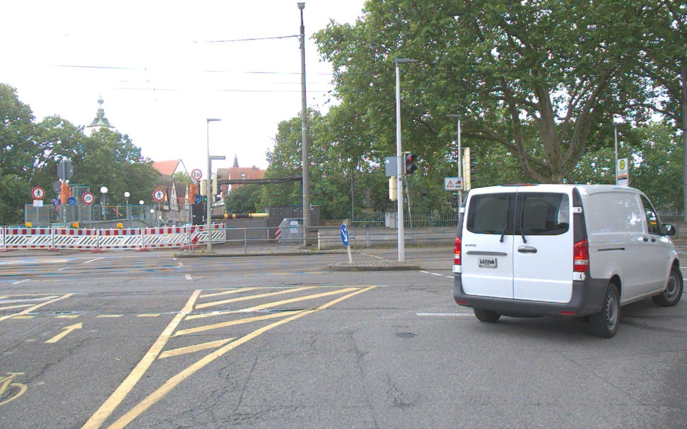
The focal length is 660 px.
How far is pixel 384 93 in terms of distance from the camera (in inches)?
1217

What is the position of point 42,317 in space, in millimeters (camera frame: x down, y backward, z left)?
(1495, -10106, 4593)

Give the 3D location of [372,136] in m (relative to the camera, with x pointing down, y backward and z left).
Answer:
(-3.87, -34.29, -1.53)

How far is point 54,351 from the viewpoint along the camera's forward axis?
745 cm

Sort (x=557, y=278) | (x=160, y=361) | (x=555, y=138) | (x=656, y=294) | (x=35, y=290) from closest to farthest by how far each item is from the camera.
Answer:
(x=160, y=361) < (x=557, y=278) < (x=656, y=294) < (x=35, y=290) < (x=555, y=138)

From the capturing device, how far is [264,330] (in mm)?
8678

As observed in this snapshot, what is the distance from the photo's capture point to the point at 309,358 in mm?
7157

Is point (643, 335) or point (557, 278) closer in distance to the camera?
point (557, 278)

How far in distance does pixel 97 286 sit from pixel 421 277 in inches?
285

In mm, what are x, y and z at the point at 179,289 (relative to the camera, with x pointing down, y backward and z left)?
(1466, -13610, 3379)

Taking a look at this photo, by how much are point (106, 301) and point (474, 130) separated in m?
30.8

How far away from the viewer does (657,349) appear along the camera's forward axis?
786 cm

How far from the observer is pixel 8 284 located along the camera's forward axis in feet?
51.9

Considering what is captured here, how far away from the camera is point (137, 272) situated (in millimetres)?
18335

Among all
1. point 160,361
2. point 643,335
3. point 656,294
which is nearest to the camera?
point 160,361

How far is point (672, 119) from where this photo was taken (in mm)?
41829

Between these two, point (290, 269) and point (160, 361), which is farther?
point (290, 269)

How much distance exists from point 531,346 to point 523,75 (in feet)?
80.1

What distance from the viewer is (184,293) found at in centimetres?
1290

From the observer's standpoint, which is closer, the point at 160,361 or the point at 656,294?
the point at 160,361

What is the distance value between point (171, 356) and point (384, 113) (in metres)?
24.6

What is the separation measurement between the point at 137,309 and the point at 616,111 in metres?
31.7

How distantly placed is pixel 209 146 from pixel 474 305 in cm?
1993
